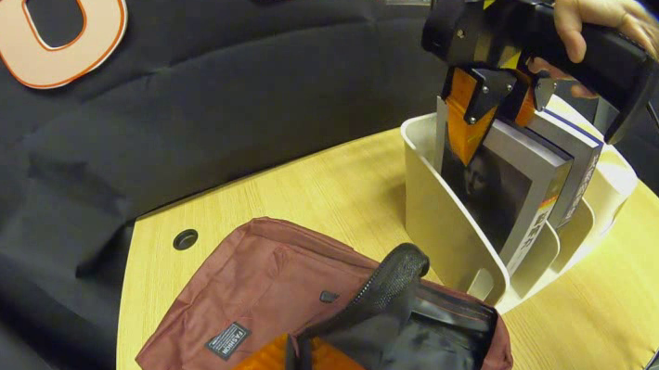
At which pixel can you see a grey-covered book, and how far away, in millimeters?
[504, 193], 252 millimeters

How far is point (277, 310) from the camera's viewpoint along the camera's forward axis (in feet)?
0.975

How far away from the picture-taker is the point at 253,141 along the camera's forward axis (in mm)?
551

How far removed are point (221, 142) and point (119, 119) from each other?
0.200 metres

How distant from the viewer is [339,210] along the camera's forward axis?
53.0 cm

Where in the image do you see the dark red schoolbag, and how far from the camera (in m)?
[262, 282], 0.320 m

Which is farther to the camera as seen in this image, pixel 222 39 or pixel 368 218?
pixel 368 218

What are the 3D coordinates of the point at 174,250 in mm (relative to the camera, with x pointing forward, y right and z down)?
(508, -301, 141)

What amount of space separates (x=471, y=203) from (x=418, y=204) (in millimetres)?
95

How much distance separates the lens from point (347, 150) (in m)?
0.668

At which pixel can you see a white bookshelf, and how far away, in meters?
[439, 226], 0.351 meters

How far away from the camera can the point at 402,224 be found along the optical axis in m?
0.483

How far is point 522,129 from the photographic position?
0.220 metres

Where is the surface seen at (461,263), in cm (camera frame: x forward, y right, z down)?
(31.6, 15.9, 9.9)

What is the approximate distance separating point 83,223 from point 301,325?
55.8cm

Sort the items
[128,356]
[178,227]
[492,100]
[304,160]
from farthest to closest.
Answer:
[304,160] → [178,227] → [128,356] → [492,100]

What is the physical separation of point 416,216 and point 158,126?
458 mm

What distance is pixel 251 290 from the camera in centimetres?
31.2

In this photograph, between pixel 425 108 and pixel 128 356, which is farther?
pixel 425 108

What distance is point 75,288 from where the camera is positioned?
426 millimetres
